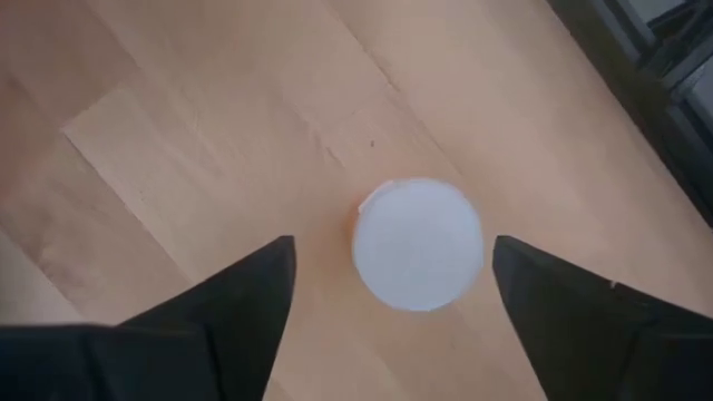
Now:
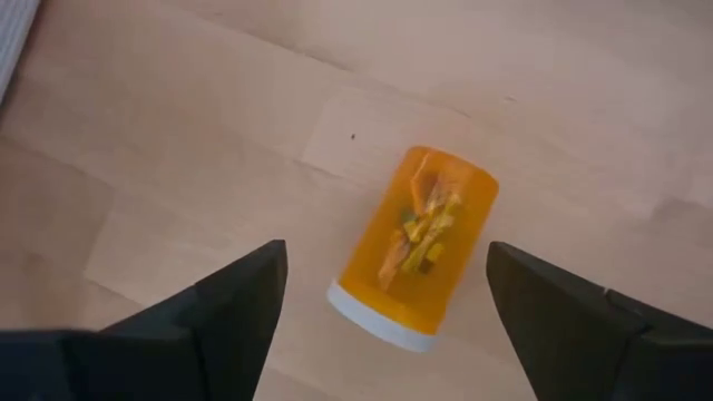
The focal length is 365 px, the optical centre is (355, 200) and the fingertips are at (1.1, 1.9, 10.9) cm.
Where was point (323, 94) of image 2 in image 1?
[367, 96]
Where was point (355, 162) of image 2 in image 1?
[365, 165]
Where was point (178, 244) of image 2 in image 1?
[170, 148]
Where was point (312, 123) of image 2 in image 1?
[346, 114]
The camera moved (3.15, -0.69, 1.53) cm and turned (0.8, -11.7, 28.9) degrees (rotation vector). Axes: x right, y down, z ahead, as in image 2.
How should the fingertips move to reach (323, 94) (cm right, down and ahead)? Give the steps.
Same point in image 1: (367, 96)
Lens distortion: small
Corrected for the turn = (367, 96) rotated by (-0.8, 11.7, -28.9) degrees = (388, 89)
Shift in x = 388 - 323 = 65 px
Pixels from centre = 388 - 355 = 33 px
Depth = (focal length * move right - pixels from centre * move ahead) / shift = (365 * 3.15 - 33 * 1.53) / 65 = (1149.75 - 50.49) / 65 = 1099.26 / 65 = 16.9 cm
Right of the camera = (x - centre x) * depth / focal length = (323 - 355) * 16.9 / 365 = -1.5 cm
Down from the camera = (y - centre y) * depth / focal length = (94 - 200) * 16.9 / 365 = -4.9 cm
From the fingertips = (right, down, depth) - fingertips = (-1.5, -4.9, 16.9) - (1.1, 1.9, 10.9) = (-2.6, -6.8, 6.0) cm
Between the fingers? no
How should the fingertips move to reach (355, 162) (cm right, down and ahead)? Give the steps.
Same point in image 1: (365, 165)
Lens distortion: small
Corrected for the turn = (365, 165) rotated by (-0.8, 11.7, -28.9) degrees = (420, 150)
Shift in x = 420 - 355 = 65 px
Pixels from centre = 420 - 355 = 65 px
Depth = (focal length * move right - pixels from centre * move ahead) / shift = (365 * 3.15 - 65 * 1.53) / 65 = (1149.75 - 99.45) / 65 = 1050.3 / 65 = 16.2 cm
Right of the camera = (x - centre x) * depth / focal length = (355 - 355) * 16.2 / 365 = 0.0 cm
Down from the camera = (y - centre y) * depth / focal length = (162 - 200) * 16.2 / 365 = -1.7 cm
From the fingertips = (right, down, depth) - fingertips = (0.0, -1.7, 16.2) - (1.1, 1.9, 10.9) = (-1.1, -3.6, 5.3) cm
Between the fingers? no
